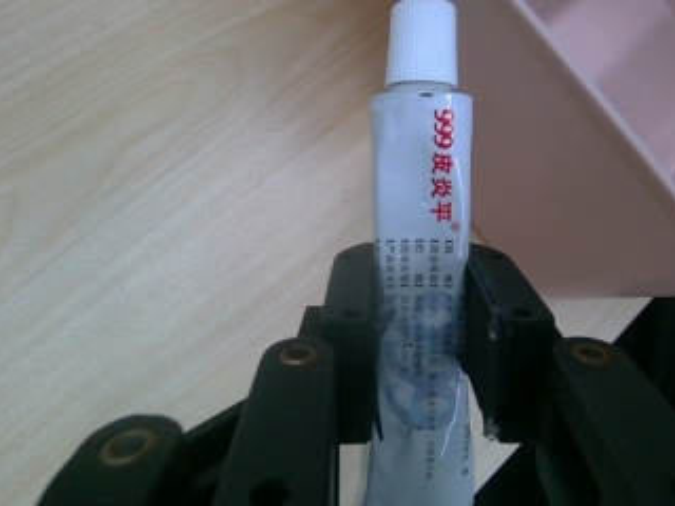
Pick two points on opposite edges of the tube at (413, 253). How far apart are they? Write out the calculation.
Physical span ≈ 2.0 cm
Endpoints: (374, 253), (467, 253)
Span in the image = 467 - 374 = 93 px
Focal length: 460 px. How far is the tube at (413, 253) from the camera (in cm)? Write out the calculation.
Depth = focal length × physical span / span in the image = 460 × 2.0 / 93 = 9.9 cm
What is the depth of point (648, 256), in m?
0.153
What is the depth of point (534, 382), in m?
0.078
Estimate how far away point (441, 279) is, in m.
0.097
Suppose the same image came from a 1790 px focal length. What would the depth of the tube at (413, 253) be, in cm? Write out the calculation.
Depth = focal length × physical span / span in the image = 1790 × 2.0 / 93 = 38.5 cm
